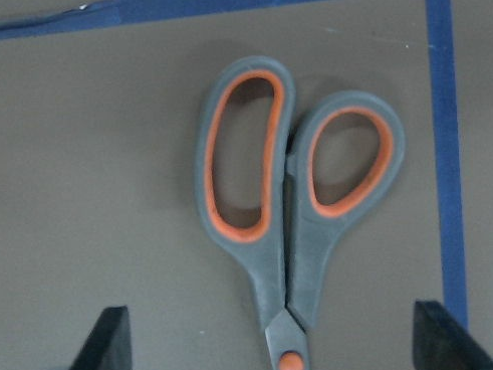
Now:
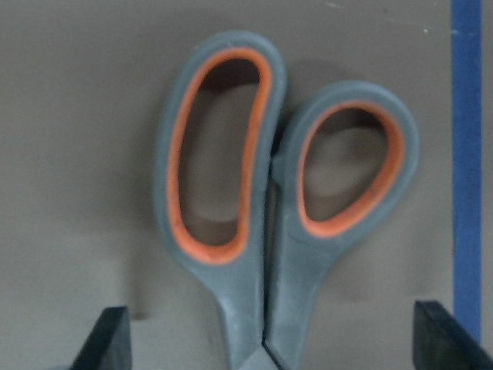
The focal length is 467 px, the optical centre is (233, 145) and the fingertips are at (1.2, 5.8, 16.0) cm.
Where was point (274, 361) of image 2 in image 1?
[295, 320]
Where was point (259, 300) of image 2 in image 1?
[281, 269]
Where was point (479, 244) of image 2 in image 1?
[461, 219]
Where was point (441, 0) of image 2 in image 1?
[418, 21]
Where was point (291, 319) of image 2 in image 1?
[308, 284]
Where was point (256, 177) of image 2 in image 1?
[274, 171]
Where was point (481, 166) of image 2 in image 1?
[459, 154]
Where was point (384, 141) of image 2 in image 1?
[376, 138]
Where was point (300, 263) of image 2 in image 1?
[313, 239]
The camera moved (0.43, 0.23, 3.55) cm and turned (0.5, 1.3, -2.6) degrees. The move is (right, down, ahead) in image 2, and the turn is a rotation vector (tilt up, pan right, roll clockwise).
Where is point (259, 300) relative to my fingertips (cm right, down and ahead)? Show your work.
Match in image 1: (281, 269)
Lens distortion: small
Without the rotation = (281, 269) rotated by (-0.5, -1.3, 2.6) degrees = (265, 275)
Shift in y = 275 - 300 = -25 px
Pixels from centre = 275 - 145 = 130 px
Depth = (focal length · move down - pixels from centre · move ahead) / shift = (467 · 0.23 - 130 · 3.55) / (-25) = (107.41 - 461.5) / (-25) = -354.09 / (-25) = 14.2 cm
Right of the camera = (x - centre x) · depth / focal length = (259 - 233) · 14.2 / 467 = 0.8 cm
Down from the camera = (y - centre y) · depth / focal length = (300 - 145) · 14.2 / 467 = 4.7 cm
Offset = (right, down, depth) - fingertips = (0.8, 4.7, 14.2) - (1.2, 5.8, 16.0) = (-0.4, -1.1, -1.8) cm
Would closing now pinch that exact spot? maybe
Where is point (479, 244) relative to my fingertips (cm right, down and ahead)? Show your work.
Match in image 1: (461, 219)
Lens distortion: small
Without the rotation = (461, 219) rotated by (-0.5, -1.3, 2.6) degrees = (445, 232)
Shift in x = 445 - 479 = -34 px
Pixels from centre = 445 - 233 = 212 px
Depth = (focal length · move right - pixels from centre · move ahead) / shift = (467 · 0.43 - 212 · 3.55) / (-34) = (200.81 - 752.6) / (-34) = -551.79 / (-34) = 16.2 cm
Right of the camera = (x - centre x) · depth / focal length = (479 - 233) · 16.2 / 467 = 8.5 cm
Down from the camera = (y - centre y) · depth / focal length = (244 - 145) · 16.2 / 467 = 3.4 cm
Offset = (right, down, depth) - fingertips = (8.5, 3.4, 16.2) - (1.2, 5.8, 16.0) = (7.3, -2.4, 0.2) cm
Would closing now pinch that exact spot? no
